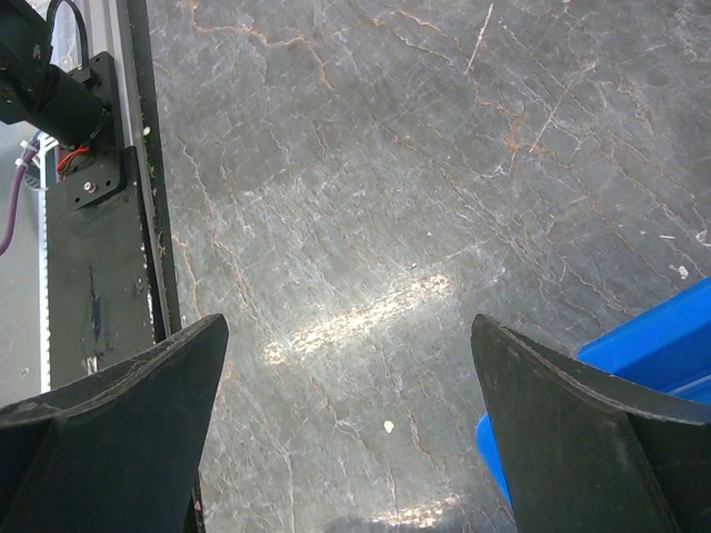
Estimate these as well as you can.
> fingers to the blue divided bin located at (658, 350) how far
Tell me briefly.
134 millimetres from the fingertips.
